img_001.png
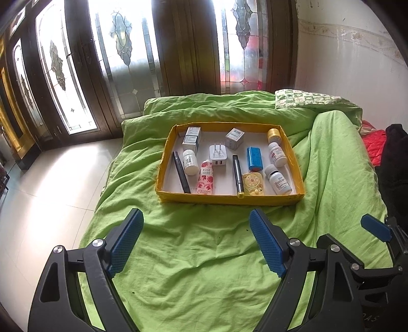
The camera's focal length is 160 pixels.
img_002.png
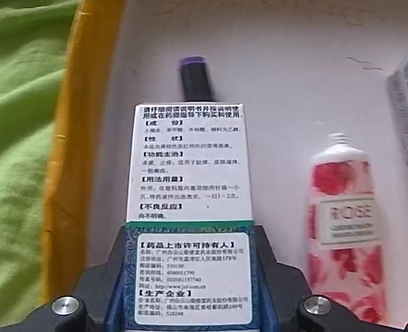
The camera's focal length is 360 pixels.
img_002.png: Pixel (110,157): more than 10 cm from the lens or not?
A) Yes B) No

A

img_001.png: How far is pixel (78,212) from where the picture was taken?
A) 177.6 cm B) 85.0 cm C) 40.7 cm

B

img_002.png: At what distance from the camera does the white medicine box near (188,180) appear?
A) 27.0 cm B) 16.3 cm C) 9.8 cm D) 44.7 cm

C

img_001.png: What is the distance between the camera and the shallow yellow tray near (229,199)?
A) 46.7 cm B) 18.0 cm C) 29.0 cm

C

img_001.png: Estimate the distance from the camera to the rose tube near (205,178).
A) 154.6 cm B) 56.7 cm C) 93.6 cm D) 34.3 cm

D

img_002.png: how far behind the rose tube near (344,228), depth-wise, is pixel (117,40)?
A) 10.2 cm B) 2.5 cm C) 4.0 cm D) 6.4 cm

C

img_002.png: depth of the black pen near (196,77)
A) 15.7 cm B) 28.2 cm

A

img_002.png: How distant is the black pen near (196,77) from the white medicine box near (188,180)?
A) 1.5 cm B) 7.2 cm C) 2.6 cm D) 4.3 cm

B

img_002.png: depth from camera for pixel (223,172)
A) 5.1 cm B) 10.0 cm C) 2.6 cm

B

